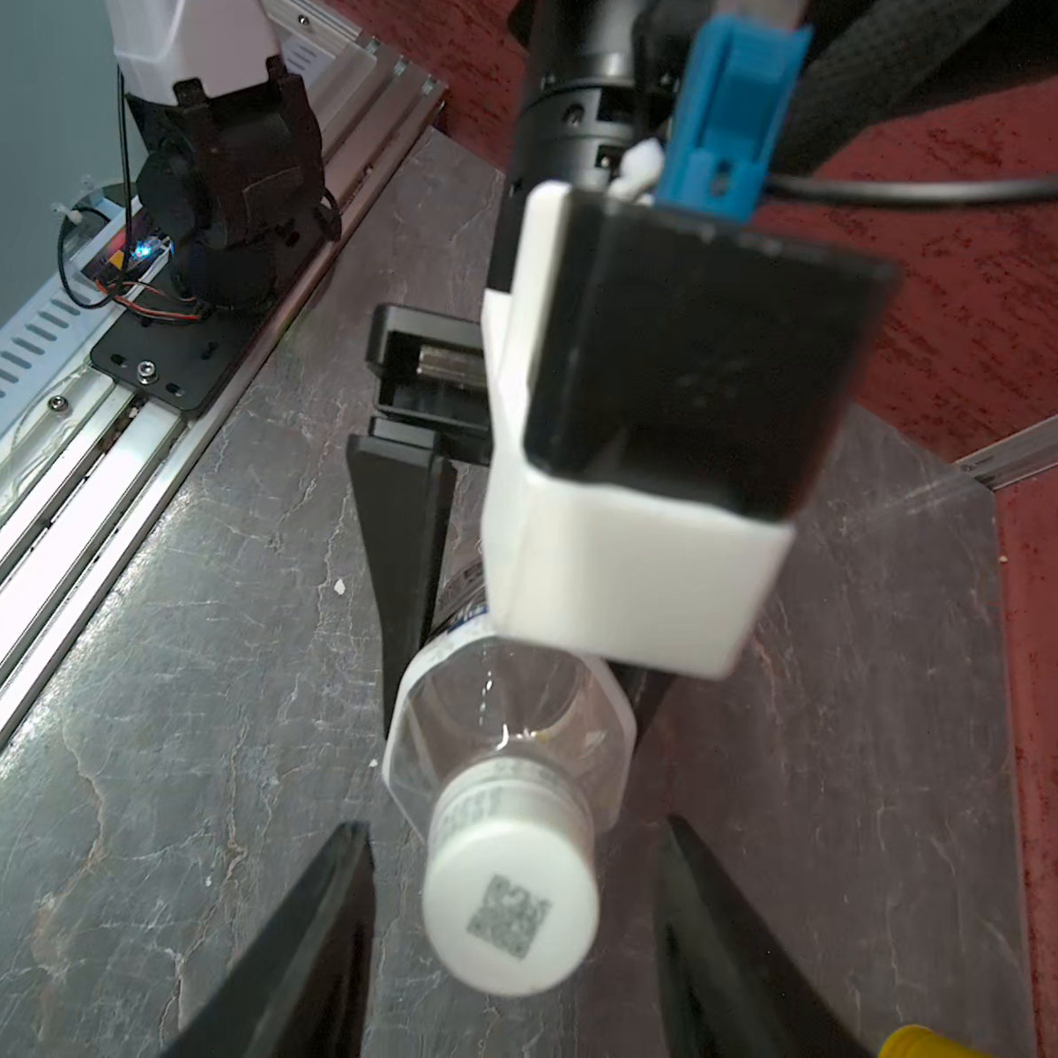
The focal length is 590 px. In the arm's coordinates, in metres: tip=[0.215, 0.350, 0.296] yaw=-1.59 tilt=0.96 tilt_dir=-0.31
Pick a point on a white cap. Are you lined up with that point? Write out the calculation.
White cap: pixel (510, 905)
Going straight down, the gripper lands at: (510, 857)
Offset right in the image ≈ 0.000 m
Offset up in the image ≈ -0.006 m
Image right, in the arm's axes = (cos(yaw), sin(yaw)) = (cos(-1.59), sin(-1.59)) = (-0.019, -1.000)
Image up, in the arm's axes = (-sin(yaw), cos(yaw)) = (1.000, -0.019)
Move = offset right × image right + offset up × image up = 0.000 × (-0.019, -1.000) + (-0.006) × (1.000, -0.019) = (-0.006, 0.000) m
Target = tip + move = (0.215, 0.350) + (-0.006, 0.000) = (0.209, 0.350) m
Length of the move = √((-0.006)² + 0.000²) = 0.006 m
Lined up (within 0.02 m)? 0.006 < 0.02, so yes
